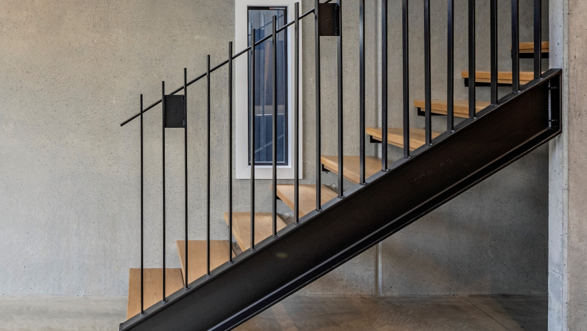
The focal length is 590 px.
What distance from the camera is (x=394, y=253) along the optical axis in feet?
12.8

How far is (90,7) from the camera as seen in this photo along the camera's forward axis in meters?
3.66

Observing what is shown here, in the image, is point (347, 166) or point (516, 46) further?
point (347, 166)

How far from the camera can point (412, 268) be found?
3.92 metres

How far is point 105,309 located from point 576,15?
2.96 meters

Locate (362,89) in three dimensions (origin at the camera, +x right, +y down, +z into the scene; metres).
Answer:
(0.30, -0.33, 2.55)

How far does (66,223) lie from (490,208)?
2771 mm

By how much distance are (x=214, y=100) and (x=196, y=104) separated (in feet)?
0.40

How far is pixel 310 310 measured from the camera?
3.56 meters

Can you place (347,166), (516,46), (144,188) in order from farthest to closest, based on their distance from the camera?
(144,188) → (347,166) → (516,46)

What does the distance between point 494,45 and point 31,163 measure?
2.82 metres

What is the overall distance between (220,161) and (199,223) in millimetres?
427

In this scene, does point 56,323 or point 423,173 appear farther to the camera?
point 56,323

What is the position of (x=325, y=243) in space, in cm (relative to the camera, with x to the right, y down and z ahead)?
(14, 35, 261)

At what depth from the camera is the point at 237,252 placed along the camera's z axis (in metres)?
3.75

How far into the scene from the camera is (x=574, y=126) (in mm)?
2682

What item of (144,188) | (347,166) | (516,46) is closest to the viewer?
(516,46)

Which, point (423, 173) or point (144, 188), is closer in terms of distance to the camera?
point (423, 173)

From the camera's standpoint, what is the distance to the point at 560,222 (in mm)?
2737

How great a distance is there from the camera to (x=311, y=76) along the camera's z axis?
382 cm

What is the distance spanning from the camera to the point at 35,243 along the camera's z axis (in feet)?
12.2

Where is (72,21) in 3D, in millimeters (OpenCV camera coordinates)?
(-1397, -908, 3658)

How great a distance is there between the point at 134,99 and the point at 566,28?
2474mm
